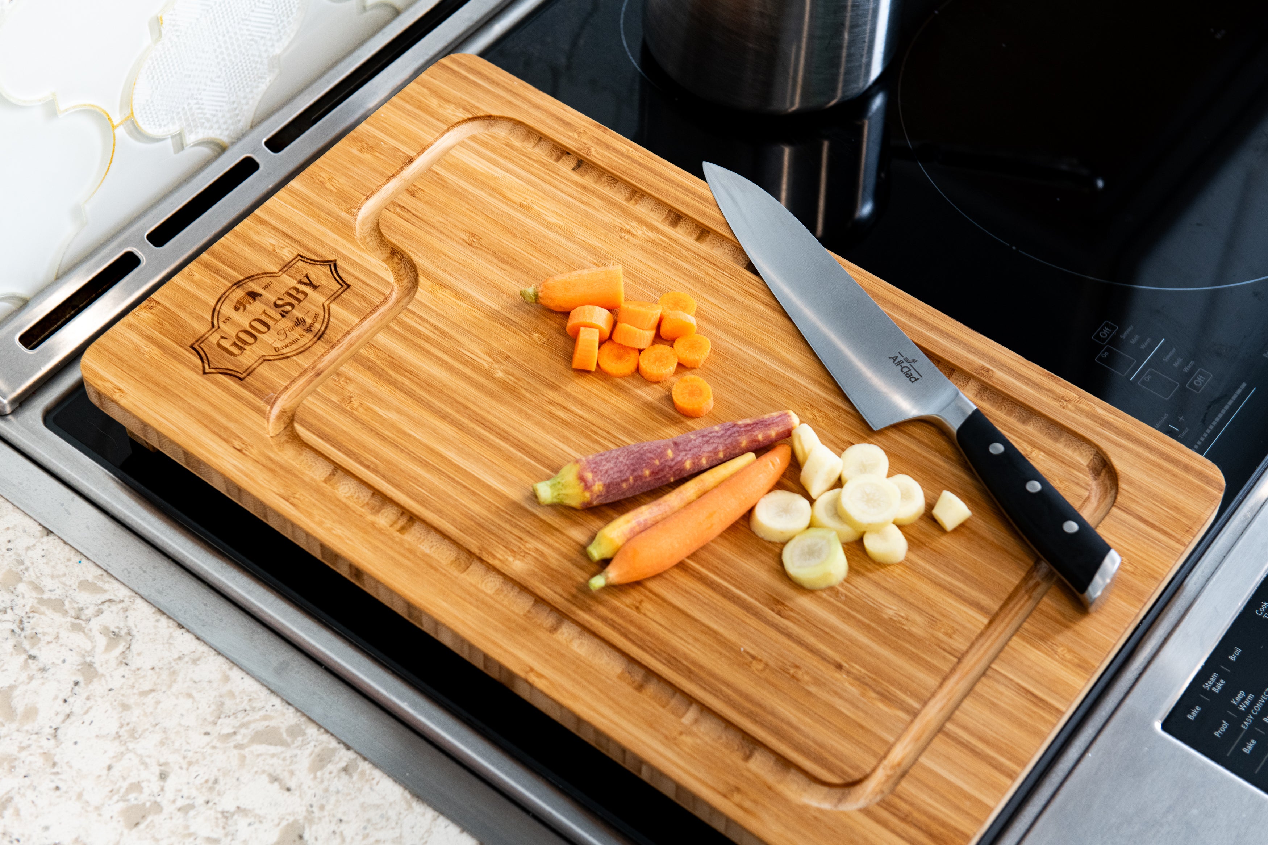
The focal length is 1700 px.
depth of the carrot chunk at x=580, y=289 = 0.893 meters
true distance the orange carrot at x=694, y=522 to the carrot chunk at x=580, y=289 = 0.147 meters
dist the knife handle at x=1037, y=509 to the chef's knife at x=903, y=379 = 0.099 meters
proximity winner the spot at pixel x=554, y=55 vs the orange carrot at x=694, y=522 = The orange carrot at x=694, y=522
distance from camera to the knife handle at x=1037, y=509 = 0.835 meters
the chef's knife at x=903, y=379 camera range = 0.882 meters
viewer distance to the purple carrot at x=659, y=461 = 0.846 meters
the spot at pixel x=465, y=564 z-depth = 0.830 meters
